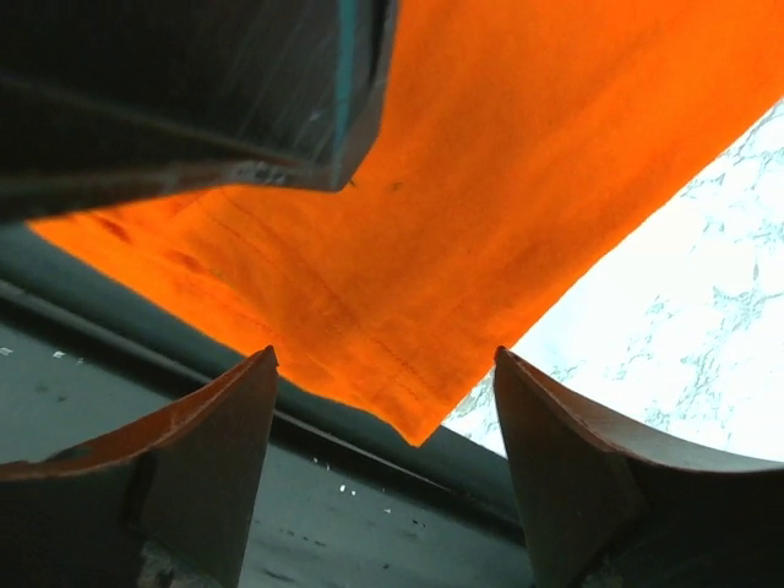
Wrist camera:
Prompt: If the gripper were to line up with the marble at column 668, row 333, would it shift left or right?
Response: right

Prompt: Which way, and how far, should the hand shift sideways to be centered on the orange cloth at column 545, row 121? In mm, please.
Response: right 51 millimetres

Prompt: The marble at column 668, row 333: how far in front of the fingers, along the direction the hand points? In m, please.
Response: 0.038 metres

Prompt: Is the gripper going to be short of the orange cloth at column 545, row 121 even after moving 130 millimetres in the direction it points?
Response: no

